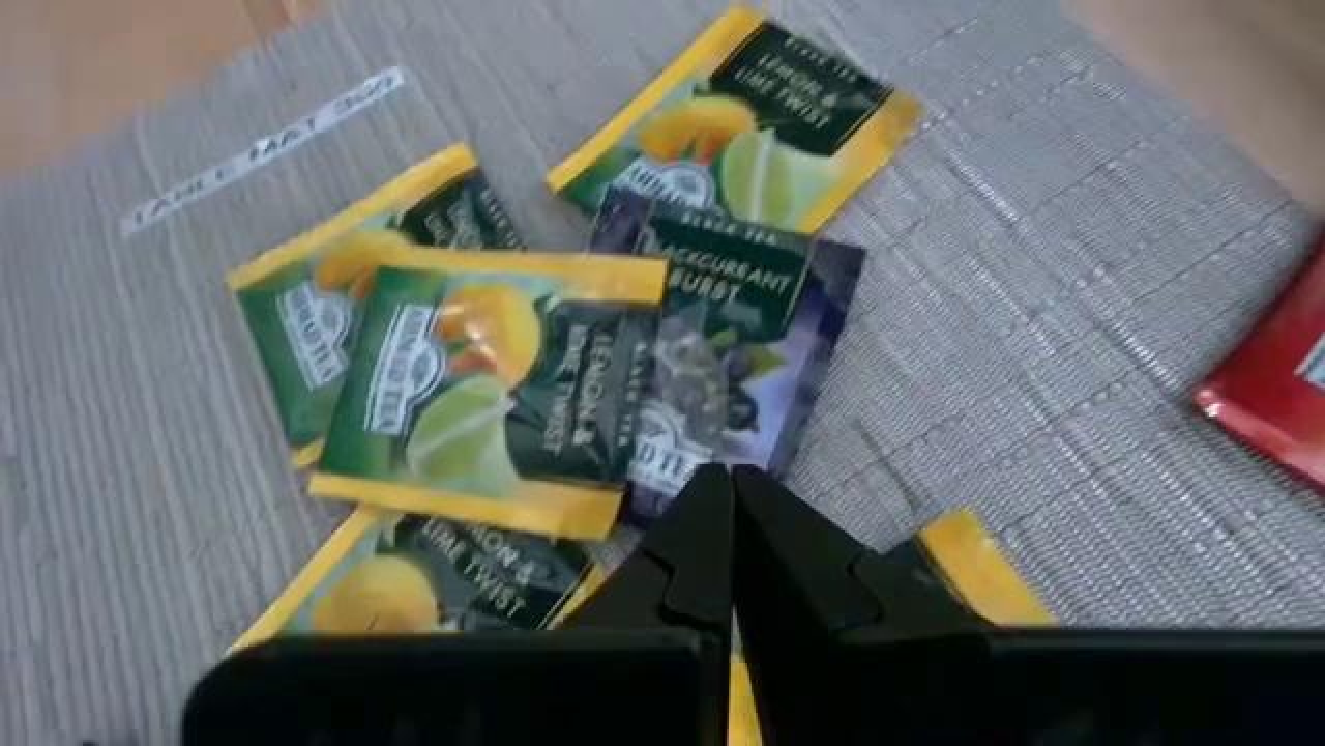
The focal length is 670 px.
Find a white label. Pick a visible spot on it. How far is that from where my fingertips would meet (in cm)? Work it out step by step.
Where the fingertips would meet: pixel (735, 486), depth ≈ 10.9 cm
White label: pixel (338, 110), depth ≈ 20.6 cm
Forward = object depth − fingertip depth = 20.6 − 10.9 = 9.7 cm
Right of the fingertips ≈ -11.3 cm
Down from the fingertips ≈ -9.9 cm
Total distance = √(forward² + right² + down²) = √(9.7² + (-11.3)² + (-9.9)²) = 17.9 cm
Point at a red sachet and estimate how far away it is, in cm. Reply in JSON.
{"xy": [1263, 392], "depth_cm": 12.8}
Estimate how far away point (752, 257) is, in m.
0.155
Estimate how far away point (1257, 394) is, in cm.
12.8
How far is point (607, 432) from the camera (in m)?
0.147
